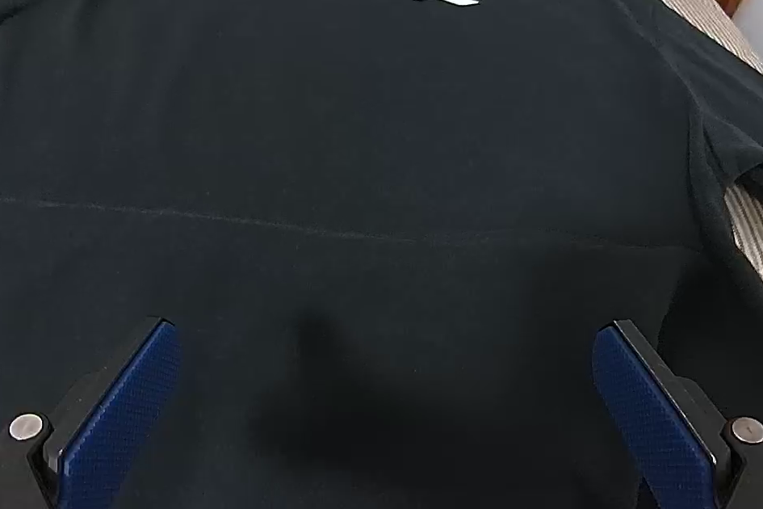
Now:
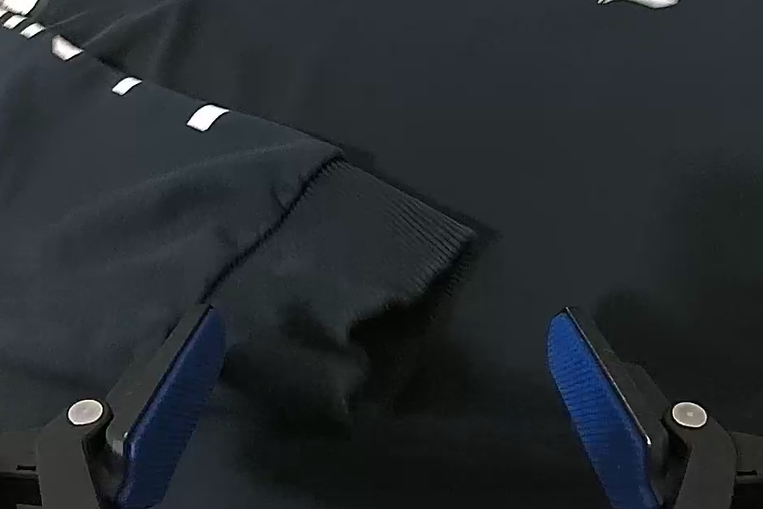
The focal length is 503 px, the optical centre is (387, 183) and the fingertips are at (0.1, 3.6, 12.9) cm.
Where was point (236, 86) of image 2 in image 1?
[132, 48]
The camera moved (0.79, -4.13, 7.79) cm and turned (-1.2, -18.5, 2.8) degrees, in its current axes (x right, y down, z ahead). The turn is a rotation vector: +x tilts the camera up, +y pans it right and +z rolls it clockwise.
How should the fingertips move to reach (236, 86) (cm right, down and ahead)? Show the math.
Match in image 1: (132, 48)
Lens distortion: too large to triangulate
Depth ≈ 20.6 cm
Right of the camera ≈ -6.5 cm
Down from the camera ≈ -4.2 cm
Offset = (right, down, depth) − fingertips = (-6.5, -4.2, 20.6) − (0.1, 3.6, 12.9) = (-6.6, -7.8, 7.7) cm
Would closing now pinch that exact spot? no
